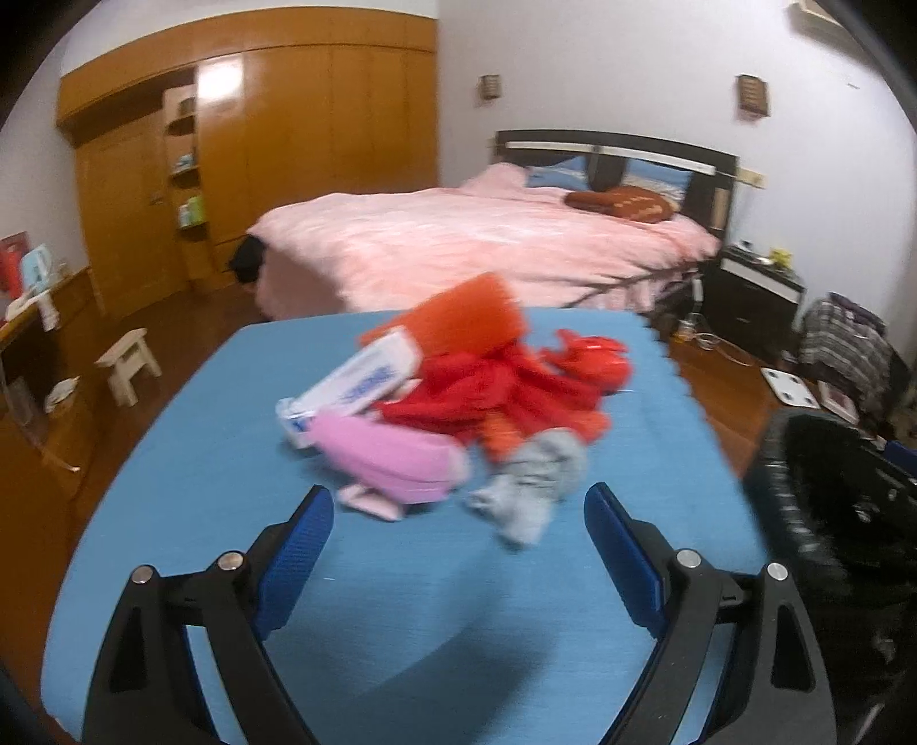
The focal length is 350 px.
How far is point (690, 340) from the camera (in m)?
1.438
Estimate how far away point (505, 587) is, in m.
0.173
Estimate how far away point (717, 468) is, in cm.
22.9
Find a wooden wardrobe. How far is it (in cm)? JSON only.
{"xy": [275, 161], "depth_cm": 210.8}
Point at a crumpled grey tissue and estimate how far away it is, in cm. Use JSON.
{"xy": [533, 482], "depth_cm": 20.6}
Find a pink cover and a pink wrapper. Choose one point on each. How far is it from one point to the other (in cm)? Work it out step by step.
Pink cover: pixel (488, 241), depth ≈ 71.0 cm
Pink wrapper: pixel (390, 459), depth ≈ 18.4 cm
Gap in the image plane ≈ 37.1 cm
Depth gap = 71.0 - 18.4 = 52.6 cm
Distance = sqrt(gap in the image plane^2 + depth gap^2) = sqrt(37.1^2 + 52.6^2) = 64.4 cm
